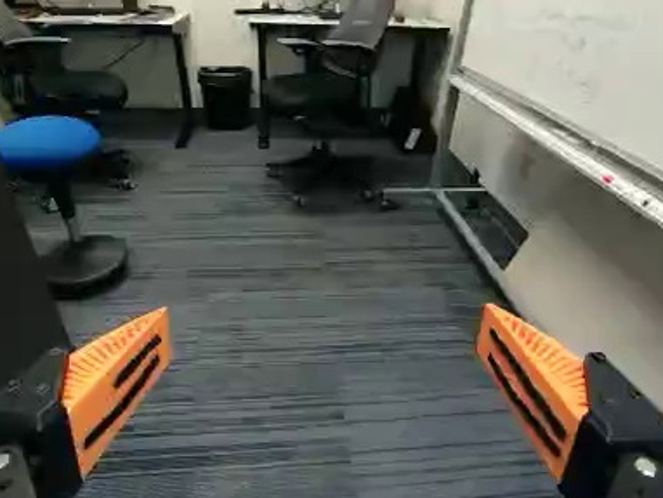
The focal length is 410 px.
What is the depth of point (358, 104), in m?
1.90
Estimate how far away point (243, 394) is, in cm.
117.1
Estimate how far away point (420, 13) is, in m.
2.97
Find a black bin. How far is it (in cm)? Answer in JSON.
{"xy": [224, 85], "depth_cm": 288.7}
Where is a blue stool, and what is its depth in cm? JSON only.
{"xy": [40, 150], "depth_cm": 120.6}
